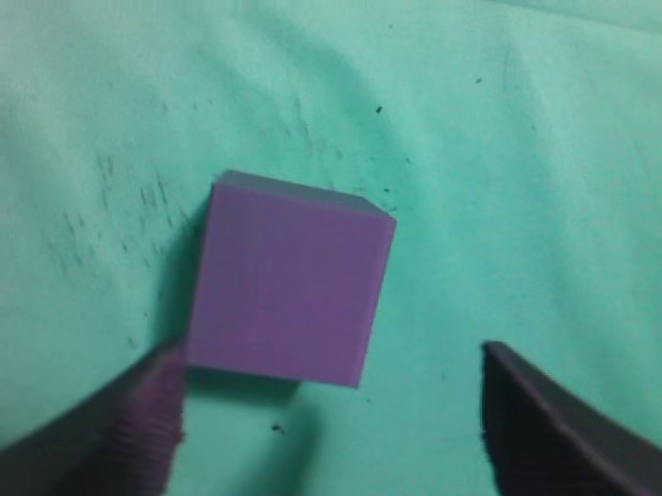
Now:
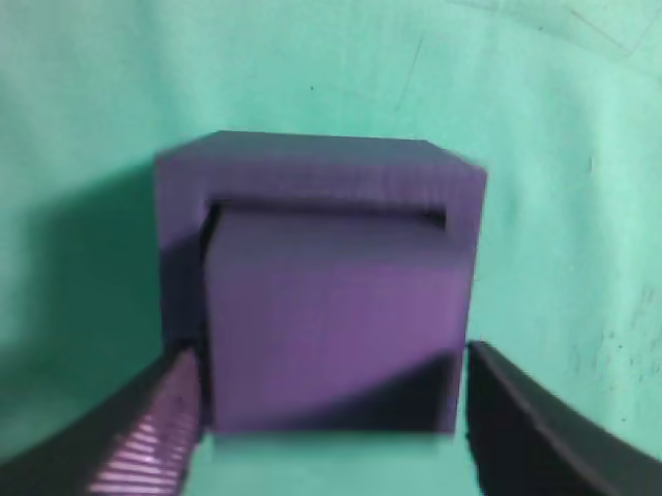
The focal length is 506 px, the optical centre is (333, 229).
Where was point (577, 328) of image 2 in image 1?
[43, 225]
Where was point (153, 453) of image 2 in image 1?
on the gripper
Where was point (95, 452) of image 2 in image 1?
on the gripper
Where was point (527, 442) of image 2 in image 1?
on the gripper
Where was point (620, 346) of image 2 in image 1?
[103, 233]
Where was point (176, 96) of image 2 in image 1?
out of view
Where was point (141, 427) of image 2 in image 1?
on the gripper
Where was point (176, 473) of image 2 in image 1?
on the gripper
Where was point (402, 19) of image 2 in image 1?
out of view
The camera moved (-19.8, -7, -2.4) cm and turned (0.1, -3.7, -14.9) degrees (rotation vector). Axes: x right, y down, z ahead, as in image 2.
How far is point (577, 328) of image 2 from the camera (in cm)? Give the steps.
Match in image 1: (43, 225)
Lens distortion: small
With the camera's turn undone = (43, 225) rotated by (-0.1, 3.7, 14.9) degrees = (95, 158)
Shift in x = 95 - 577 = -482 px
Pixels from centre = 95 - 333 = -238 px
Depth = (focal length * move right - pixels from centre * move ahead) / shift = (506 * (-19.8) - (-238) * (-2.4)) / (-482) = (-10018.8 - 571.2) / (-482) = -10590 / (-482) = 22.0 cm
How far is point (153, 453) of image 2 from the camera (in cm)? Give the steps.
Match in image 1: it moves with the camera, so can't triangulate
Depth by eye ~ 8.6 cm
